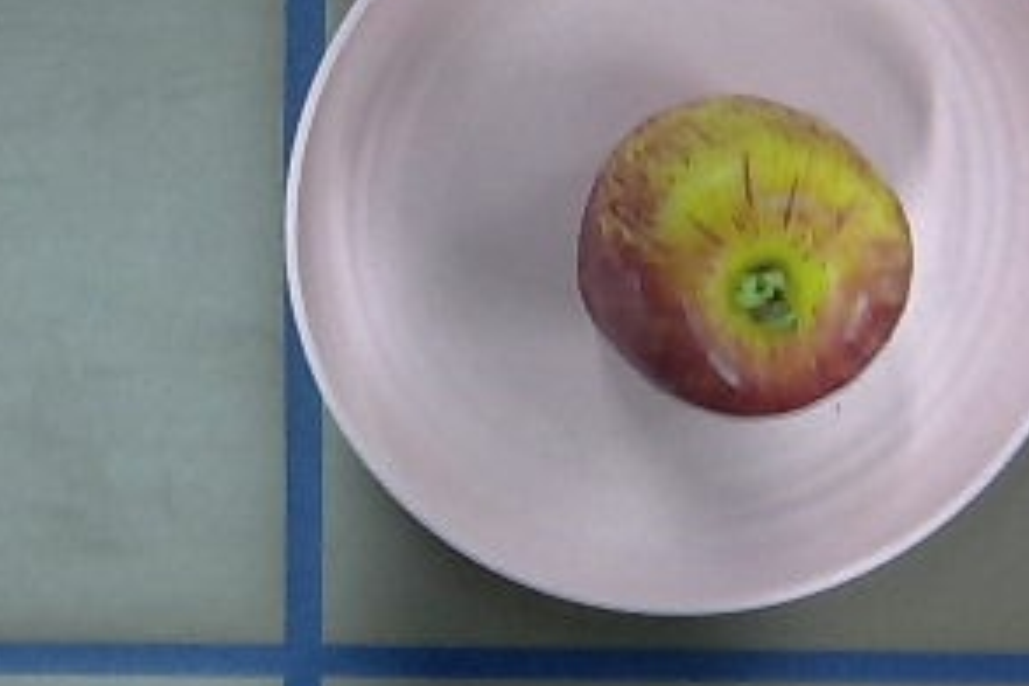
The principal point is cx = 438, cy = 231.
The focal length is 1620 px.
> I need the 3D location of the apple in the camera's coordinate frame (x right, y down, z forward). What is it in centimetres?
(6.5, 0.3, 34.2)
